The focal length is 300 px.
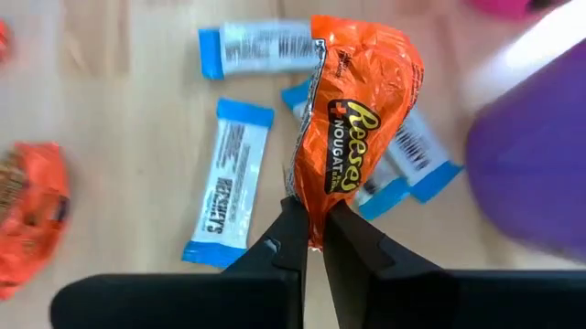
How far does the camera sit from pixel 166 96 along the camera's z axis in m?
0.183

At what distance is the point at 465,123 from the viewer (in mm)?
201

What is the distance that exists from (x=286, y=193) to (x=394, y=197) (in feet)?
0.215

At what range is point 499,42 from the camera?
21.6cm

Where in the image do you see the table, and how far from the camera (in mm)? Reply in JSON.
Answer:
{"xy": [119, 137], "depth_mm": 176}

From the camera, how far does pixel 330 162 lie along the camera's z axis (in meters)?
0.093

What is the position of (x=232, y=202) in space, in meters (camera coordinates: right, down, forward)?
(-0.033, 0.022, 0.169)

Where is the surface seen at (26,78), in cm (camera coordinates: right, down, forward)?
(-15.8, -5.1, 17.7)

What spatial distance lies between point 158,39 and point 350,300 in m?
0.190

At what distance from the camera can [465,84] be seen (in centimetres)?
20.7

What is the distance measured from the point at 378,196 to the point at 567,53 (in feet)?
0.369

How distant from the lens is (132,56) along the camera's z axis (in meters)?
0.186

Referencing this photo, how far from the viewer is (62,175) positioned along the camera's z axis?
0.158 meters

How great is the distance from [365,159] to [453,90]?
15.0cm

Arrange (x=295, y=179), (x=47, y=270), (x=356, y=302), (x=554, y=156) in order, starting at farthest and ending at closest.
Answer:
(x=47, y=270)
(x=554, y=156)
(x=295, y=179)
(x=356, y=302)

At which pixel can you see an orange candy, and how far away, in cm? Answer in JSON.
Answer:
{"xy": [357, 129], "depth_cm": 9.3}

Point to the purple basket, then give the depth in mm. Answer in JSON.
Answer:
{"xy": [541, 155], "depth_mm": 130}

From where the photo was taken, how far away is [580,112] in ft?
0.367

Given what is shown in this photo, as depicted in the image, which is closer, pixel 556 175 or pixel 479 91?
pixel 556 175

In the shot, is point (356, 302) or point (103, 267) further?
point (103, 267)
